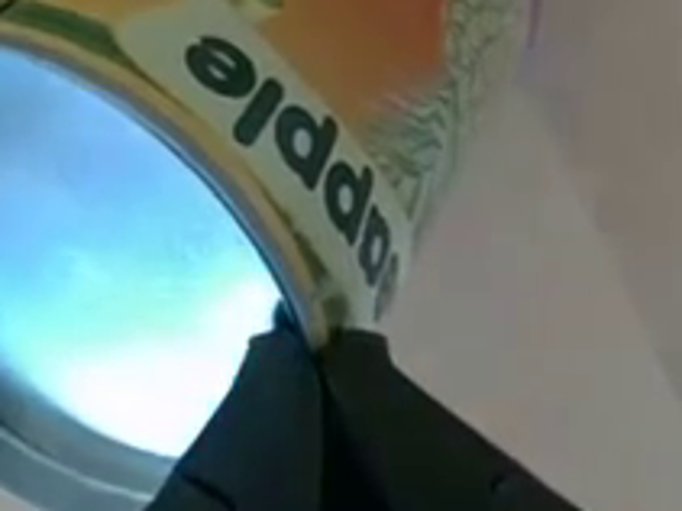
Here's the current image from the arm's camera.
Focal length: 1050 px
The depth of the surface at (273, 477) is three inches.
In camera coordinates, the surface at (169, 383) has a depth of five inches.
The Euclidean distance from the surface at (673, 405) to the surface at (460, 308) measures two inches.
The distance between the lens and the surface at (460, 308) is ten inches.
From the viewpoint of this photo, the surface at (282, 14) is four inches away.
The distance between the lens and the surface at (615, 282) is nine inches.
With the surface at (21, 228) set to zero depth, the surface at (673, 405) sits at five inches.
